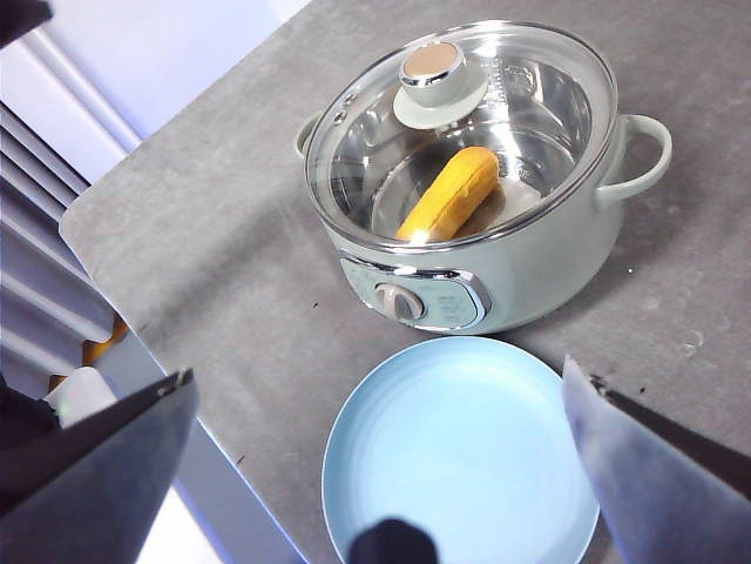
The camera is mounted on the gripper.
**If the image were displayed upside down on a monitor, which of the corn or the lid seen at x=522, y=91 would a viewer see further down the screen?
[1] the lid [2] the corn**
1

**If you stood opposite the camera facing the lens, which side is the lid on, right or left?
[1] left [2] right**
1

